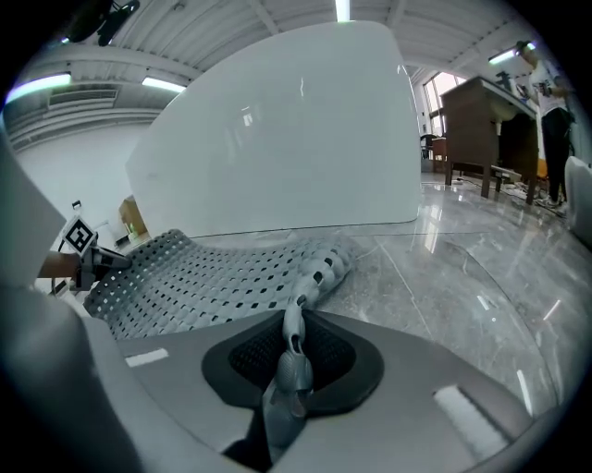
Q: For this image, determine the depth of the spot at pixel (210, 220). Measure in inches.
A: Roughly 18.1 inches
Q: How far would I have to move to get from the spot at pixel (289, 176) to the spot at pixel (213, 121) in a straight line (inches)?
A: Roughly 11.2 inches
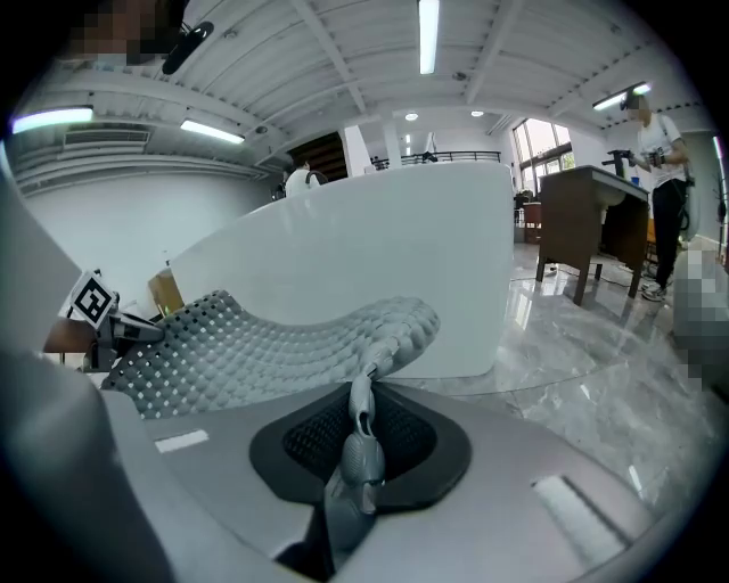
Q: For this image, determine the depth of the spot at pixel (412, 257). Measure in inches.
A: Roughly 13.8 inches
Q: How far would I have to move to get from the spot at pixel (224, 171) to the spot at pixel (429, 211) in a straight line (inches)?
A: Roughly 180.2 inches
